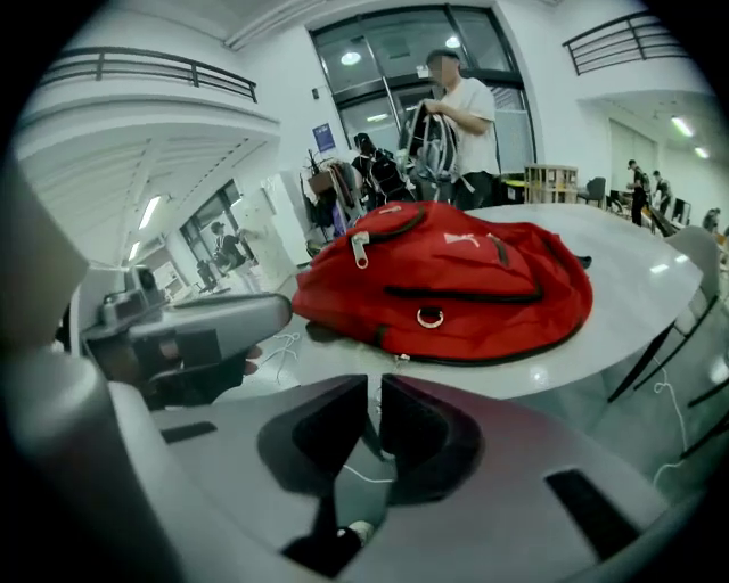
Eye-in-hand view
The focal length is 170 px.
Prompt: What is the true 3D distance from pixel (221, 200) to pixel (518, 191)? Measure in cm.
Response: 635.2cm

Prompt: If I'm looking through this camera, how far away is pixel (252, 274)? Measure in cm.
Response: 297.6cm

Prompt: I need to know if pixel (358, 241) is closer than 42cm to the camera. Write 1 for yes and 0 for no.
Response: 1

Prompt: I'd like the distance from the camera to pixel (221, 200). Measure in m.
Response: 3.140m

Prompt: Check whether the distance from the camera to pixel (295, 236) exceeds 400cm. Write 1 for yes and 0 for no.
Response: 0

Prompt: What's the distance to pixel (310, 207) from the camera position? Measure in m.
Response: 2.534m

